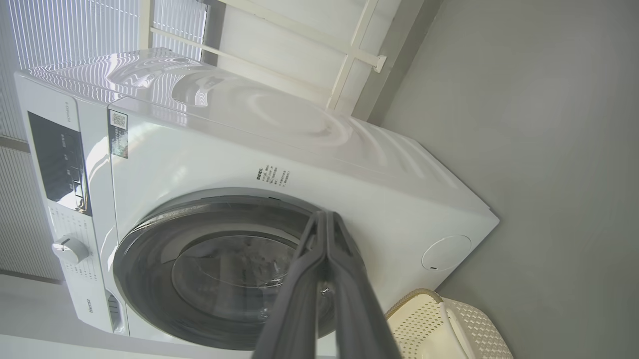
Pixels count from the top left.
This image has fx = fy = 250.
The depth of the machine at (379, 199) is 0.42 metres.
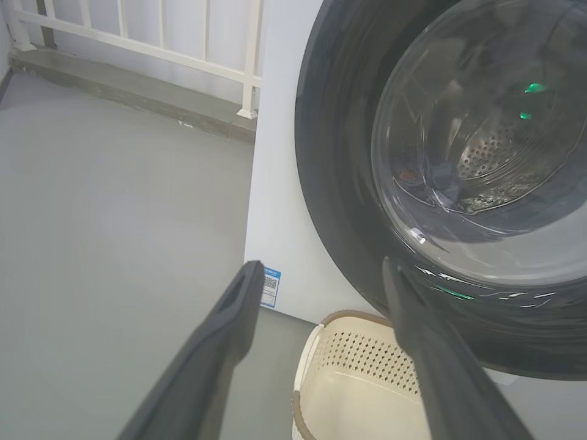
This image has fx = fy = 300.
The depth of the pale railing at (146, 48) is 1.26 metres.
